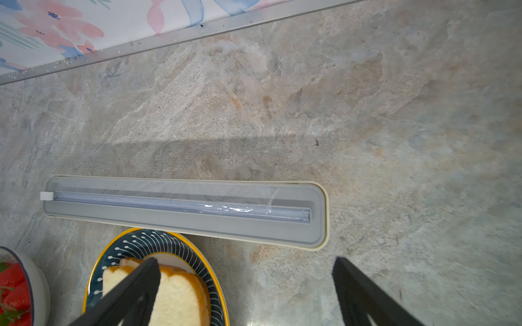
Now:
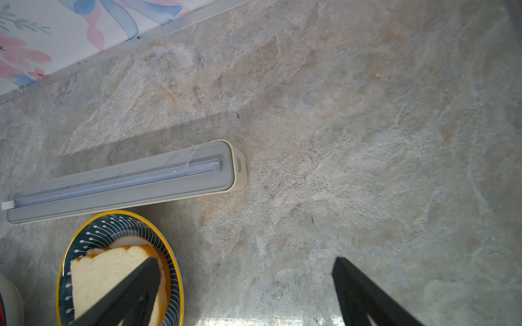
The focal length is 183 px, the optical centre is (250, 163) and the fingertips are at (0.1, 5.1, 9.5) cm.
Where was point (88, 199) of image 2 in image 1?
[135, 212]
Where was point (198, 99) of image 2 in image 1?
[268, 113]
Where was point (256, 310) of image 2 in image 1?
out of view
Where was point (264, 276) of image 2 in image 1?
out of view
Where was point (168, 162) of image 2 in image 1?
[241, 193]
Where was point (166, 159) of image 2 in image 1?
[238, 189]
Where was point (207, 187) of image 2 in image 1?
[288, 238]
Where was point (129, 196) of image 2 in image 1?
[186, 222]
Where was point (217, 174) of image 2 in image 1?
[304, 226]
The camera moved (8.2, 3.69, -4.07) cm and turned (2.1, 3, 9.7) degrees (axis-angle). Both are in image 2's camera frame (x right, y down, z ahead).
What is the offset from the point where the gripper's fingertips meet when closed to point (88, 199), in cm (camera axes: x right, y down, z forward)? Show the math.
Same point in image 1: (135, 212)
Lens distortion: small
Corrected for the turn = (135, 212) rotated by (-2.1, -3, -9.7) degrees = (131, 242)
Parallax in x = 131 - 88 = 43 px
Pixels from centre = 131 - 250 = -119 px
Depth = (focal length · move right - pixels from centre · move ahead) / parallax = (183 · 8.2 - (-119) · (-4.07)) / 43 = (1500.6 - 484.33) / 43 = 1016.27 / 43 = 23.6 cm
Right of the camera ≈ -20.8 cm
Down from the camera ≈ 4.4 cm
Offset = (right, down, depth) - fingertips = (-20.8, 4.4, 23.6) - (0.1, 5.1, 9.5) = (-20.9, -0.7, 14.1) cm
Between the fingers? no
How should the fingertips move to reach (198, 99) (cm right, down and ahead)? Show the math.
Same point in image 1: (268, 113)
Lens distortion: small
Corrected for the turn = (268, 113) rotated by (-2.1, -3, -9.7) degrees = (250, 119)
Parallax in x = 250 - 198 = 52 px
Pixels from centre = 250 - 250 = 0 px
Depth = (focal length · move right - pixels from centre · move ahead) / parallax = (183 · 8.2 - 0 · (-4.07)) / 52 = (1500.6 - 0) / 52 = 1500.6 / 52 = 28.9 cm
Right of the camera ≈ -8.1 cm
Down from the camera ≈ -9.3 cm
Offset = (right, down, depth) - fingertips = (-8.1, -9.3, 28.9) - (0.1, 5.1, 9.5) = (-8.2, -14.4, 19.4) cm
Between the fingers? no
